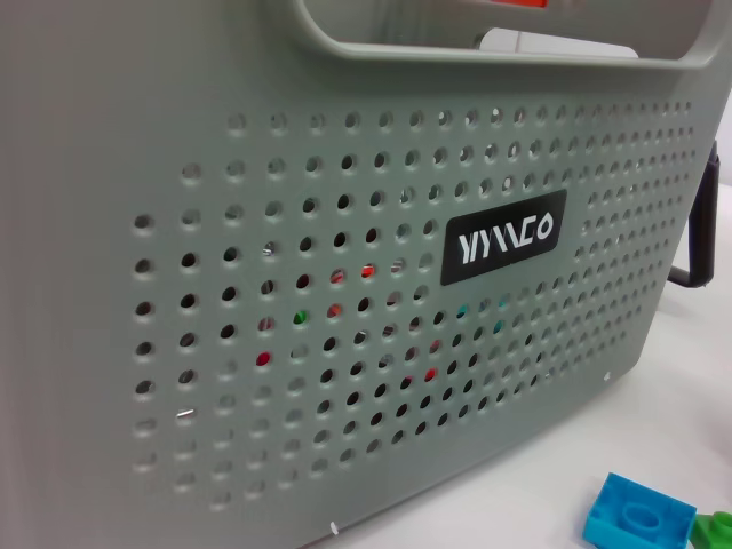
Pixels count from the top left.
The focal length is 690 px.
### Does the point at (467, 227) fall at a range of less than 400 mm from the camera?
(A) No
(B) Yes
(B)

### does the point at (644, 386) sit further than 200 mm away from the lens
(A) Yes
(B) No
(A)

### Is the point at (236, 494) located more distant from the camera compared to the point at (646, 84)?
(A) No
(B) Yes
(A)

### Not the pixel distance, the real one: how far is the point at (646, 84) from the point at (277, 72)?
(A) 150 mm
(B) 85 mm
(A)

